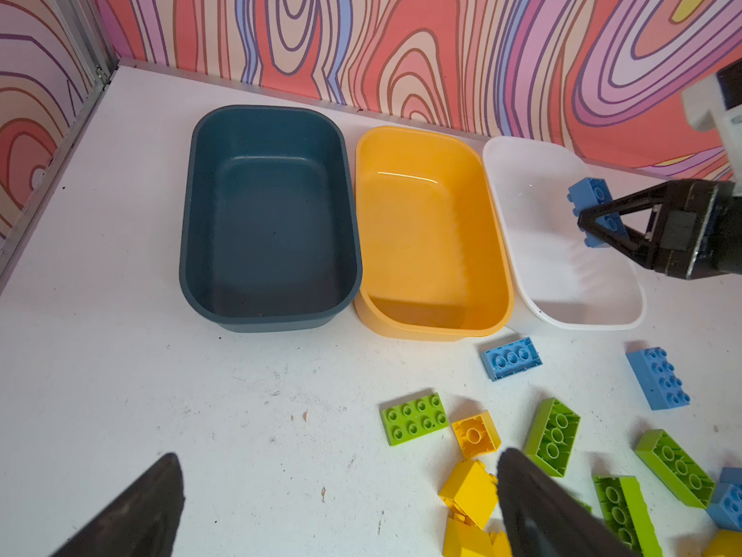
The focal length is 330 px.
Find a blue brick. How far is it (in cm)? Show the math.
Pixel: (659, 382)
Edges: (641, 387), (674, 371)
Span in pixels = sqrt((674 - 641)^2 + (387 - 371)^2) = 37 px
True span: about 4.1 cm
Distance = focal length * true span / span in pixels = 330 * 4.1 / 37 = 36.6 cm
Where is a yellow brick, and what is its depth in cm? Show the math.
Pixel: (468, 492)
Edges: (459, 513), (486, 472)
Span in pixels = sqrt((486 - 459)^2 + (513 - 472)^2) = 49 px
True span: about 4.1 cm
Distance = focal length * true span / span in pixels = 330 * 4.1 / 49 = 27.6 cm
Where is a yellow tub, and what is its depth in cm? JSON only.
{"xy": [435, 289], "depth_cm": 39.2}
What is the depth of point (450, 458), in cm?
32.5
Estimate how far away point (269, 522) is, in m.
0.28
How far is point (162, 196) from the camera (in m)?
0.39
